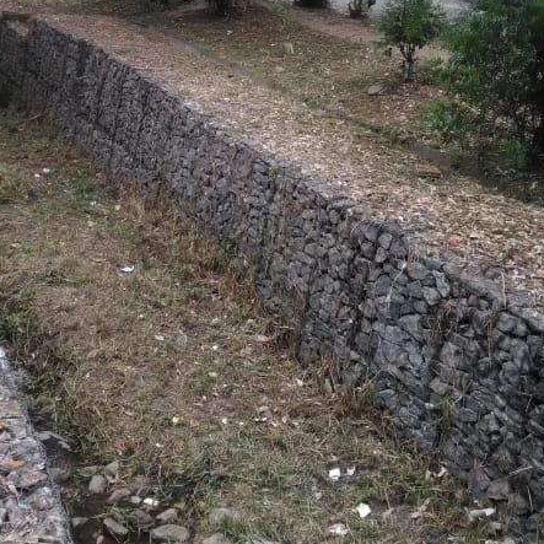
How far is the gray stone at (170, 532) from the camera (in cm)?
511.3
